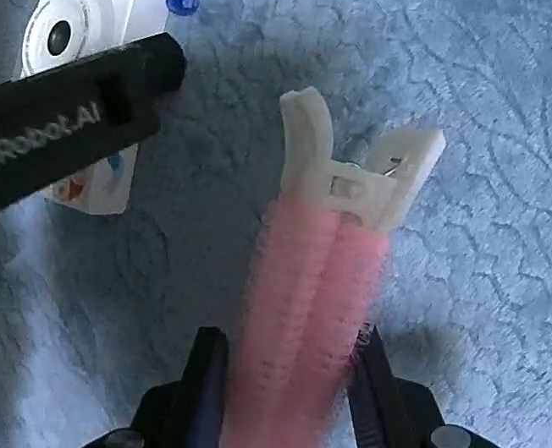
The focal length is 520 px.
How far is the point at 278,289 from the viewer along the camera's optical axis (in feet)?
0.37

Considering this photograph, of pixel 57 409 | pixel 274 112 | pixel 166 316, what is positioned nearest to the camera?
pixel 274 112

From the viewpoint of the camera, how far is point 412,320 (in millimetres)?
141

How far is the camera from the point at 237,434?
12.0 cm

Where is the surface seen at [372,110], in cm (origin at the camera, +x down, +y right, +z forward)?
(-3.2, 2.7, 14.3)

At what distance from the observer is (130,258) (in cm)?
18.4

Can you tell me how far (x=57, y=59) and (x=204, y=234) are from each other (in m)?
0.08

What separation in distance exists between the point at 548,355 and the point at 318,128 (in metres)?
0.09

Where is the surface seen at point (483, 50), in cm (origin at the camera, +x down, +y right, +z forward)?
(-4.7, 5.6, 12.9)

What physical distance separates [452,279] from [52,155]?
105 mm

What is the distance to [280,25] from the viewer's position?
0.15 meters

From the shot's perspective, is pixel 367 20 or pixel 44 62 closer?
pixel 367 20

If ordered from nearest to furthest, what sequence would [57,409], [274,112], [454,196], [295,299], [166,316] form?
[295,299], [454,196], [274,112], [166,316], [57,409]

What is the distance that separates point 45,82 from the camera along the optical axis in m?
0.10

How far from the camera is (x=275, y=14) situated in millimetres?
155

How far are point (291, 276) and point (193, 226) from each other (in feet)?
0.22

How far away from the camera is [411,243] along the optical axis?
0.460ft

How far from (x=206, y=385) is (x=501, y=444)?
0.09m

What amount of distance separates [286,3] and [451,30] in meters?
0.05

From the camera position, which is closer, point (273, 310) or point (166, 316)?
point (273, 310)

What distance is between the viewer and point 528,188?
12.6cm

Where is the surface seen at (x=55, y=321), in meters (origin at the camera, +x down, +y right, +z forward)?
(0.042, -0.093, 0.205)
